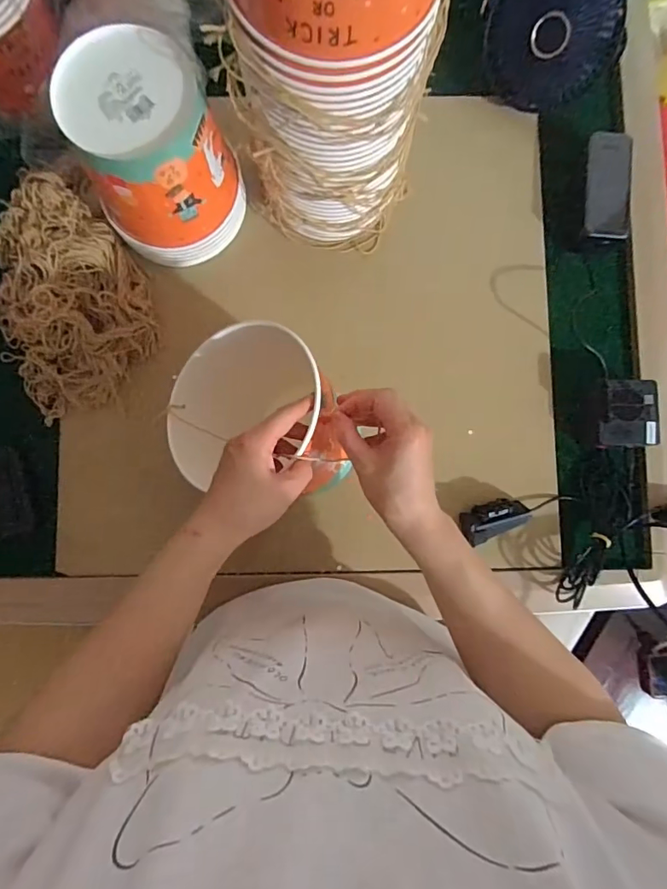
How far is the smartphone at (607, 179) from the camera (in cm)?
60.3
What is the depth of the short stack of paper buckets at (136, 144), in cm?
51.9
